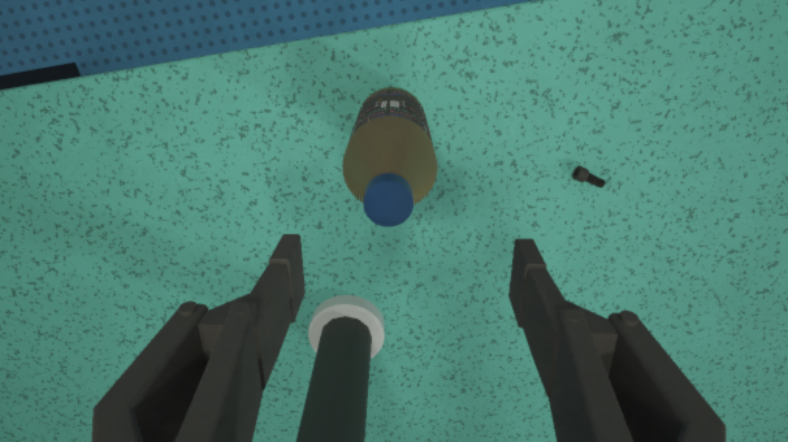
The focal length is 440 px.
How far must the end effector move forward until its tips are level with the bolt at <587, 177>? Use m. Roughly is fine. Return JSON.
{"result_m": 0.28}
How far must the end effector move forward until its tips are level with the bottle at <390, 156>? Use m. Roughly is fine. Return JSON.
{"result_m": 0.13}
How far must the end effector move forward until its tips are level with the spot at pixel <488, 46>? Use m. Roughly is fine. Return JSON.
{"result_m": 0.30}
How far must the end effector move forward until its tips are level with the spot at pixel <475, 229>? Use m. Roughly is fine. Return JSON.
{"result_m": 0.29}
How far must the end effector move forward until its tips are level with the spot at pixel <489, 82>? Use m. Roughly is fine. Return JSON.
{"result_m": 0.30}
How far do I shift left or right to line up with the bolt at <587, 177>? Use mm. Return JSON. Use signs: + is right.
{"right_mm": 185}
